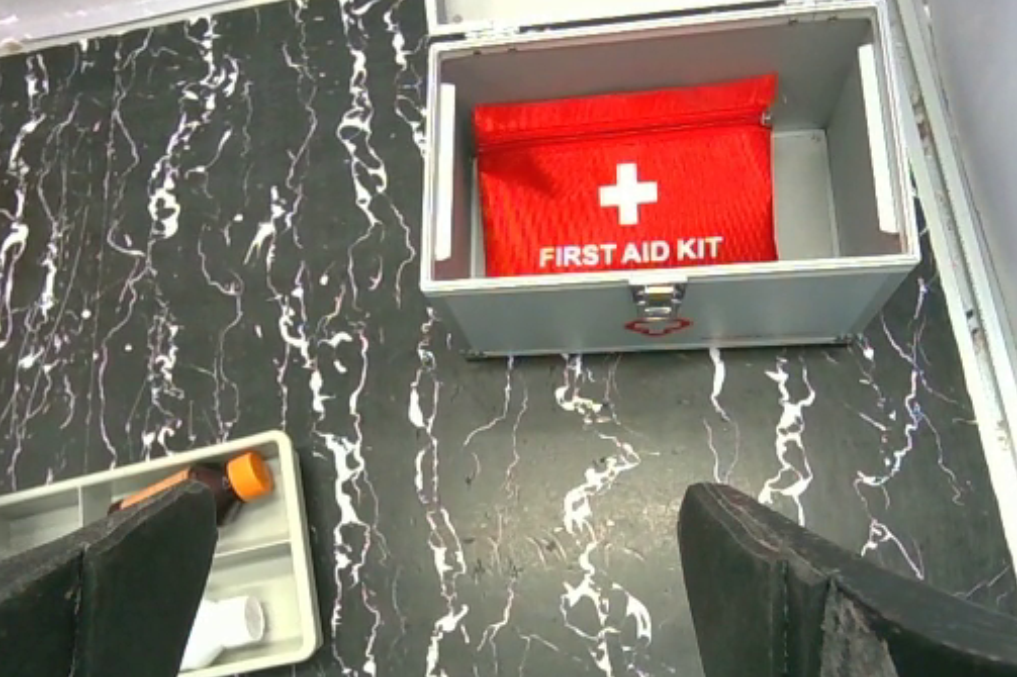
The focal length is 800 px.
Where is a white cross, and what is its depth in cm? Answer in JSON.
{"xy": [629, 195], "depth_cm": 49.5}
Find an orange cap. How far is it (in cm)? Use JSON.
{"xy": [247, 469], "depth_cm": 50.3}
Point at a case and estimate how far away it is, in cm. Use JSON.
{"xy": [561, 5], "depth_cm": 47.9}
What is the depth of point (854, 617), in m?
0.08
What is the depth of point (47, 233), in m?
0.62
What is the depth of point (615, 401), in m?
0.52
